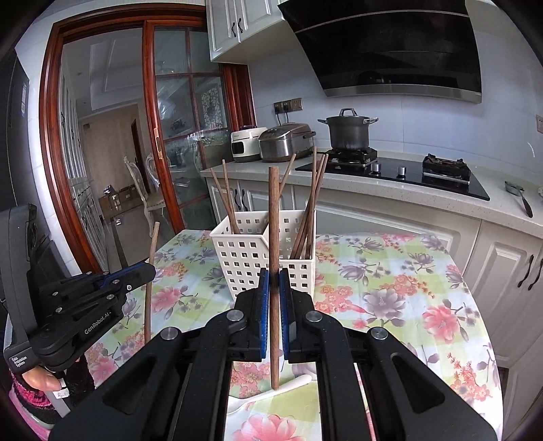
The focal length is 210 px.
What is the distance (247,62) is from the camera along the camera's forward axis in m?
1.343

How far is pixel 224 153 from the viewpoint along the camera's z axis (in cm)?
168.4

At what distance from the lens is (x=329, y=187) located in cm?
73.0

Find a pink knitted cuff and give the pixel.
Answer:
(24, 397)

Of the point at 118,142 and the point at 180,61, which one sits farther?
the point at 118,142

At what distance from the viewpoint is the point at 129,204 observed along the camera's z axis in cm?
431.7

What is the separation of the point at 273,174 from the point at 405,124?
1.152 meters

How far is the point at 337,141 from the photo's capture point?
34.47 inches

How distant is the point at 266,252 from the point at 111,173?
5.849 metres

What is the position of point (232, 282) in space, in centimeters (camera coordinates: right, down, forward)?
(-6.7, 9.7, 33.7)

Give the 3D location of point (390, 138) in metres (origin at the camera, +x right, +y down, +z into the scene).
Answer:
(0.666, -0.485, 0.981)

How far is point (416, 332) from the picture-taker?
0.771 feet

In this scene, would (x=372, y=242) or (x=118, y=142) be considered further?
(x=118, y=142)

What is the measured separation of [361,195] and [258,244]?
518 millimetres

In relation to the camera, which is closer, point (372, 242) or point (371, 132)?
point (372, 242)

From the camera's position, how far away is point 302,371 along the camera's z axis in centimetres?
22.8

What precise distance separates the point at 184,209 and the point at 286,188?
960mm

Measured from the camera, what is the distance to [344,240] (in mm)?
511
